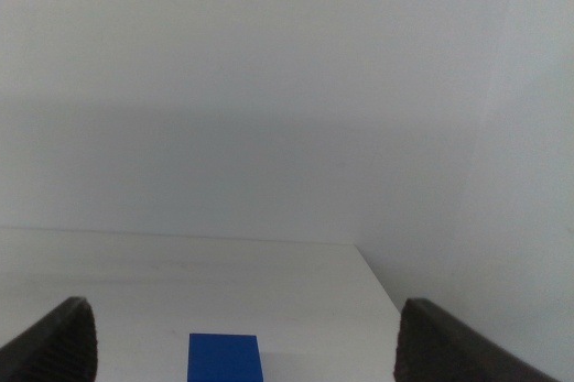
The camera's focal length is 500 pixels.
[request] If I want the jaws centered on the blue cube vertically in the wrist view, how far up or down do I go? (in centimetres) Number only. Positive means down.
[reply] 15.4
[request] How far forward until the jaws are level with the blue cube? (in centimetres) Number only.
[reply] 17.3
